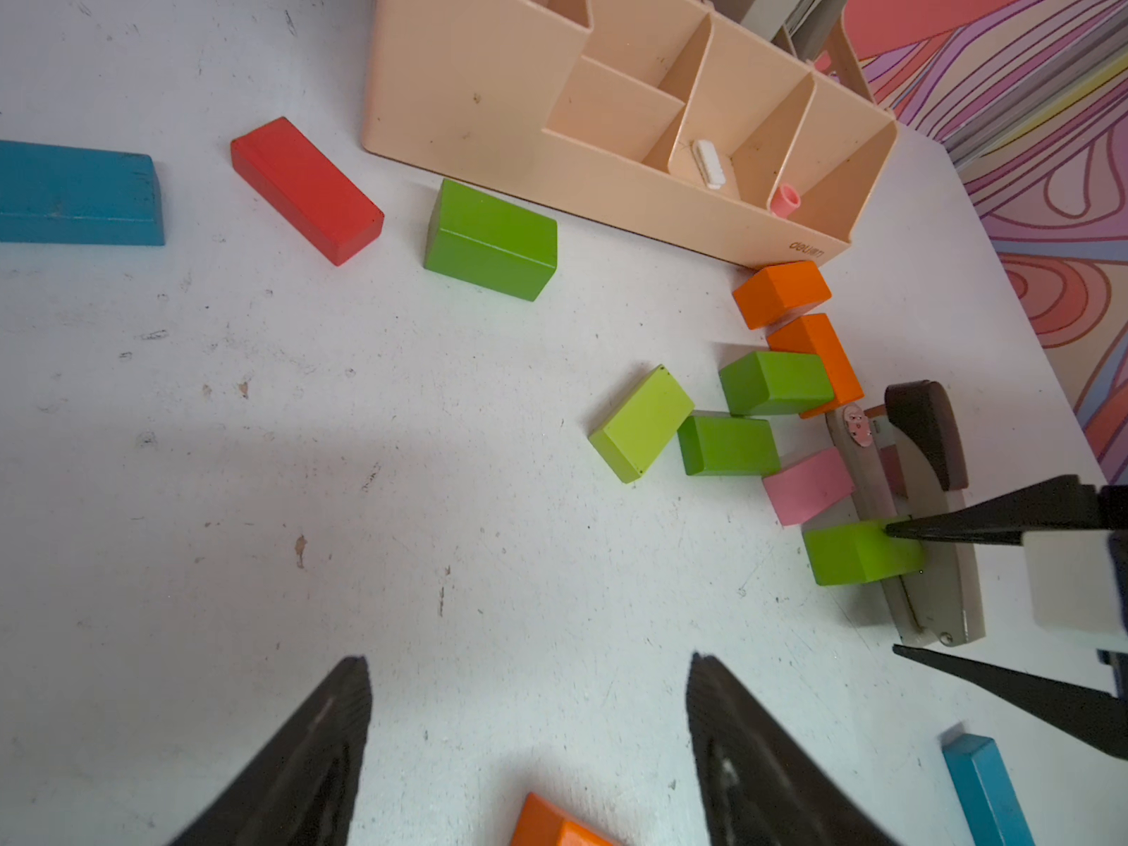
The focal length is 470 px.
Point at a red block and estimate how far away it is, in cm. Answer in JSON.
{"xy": [280, 163], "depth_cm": 20.4}
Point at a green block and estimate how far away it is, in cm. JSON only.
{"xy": [491, 242], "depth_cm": 21.9}
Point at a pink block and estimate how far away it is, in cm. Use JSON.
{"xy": [811, 486], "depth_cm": 27.9}
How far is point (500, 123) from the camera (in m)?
0.227
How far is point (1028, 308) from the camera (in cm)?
60.9
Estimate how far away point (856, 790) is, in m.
0.240
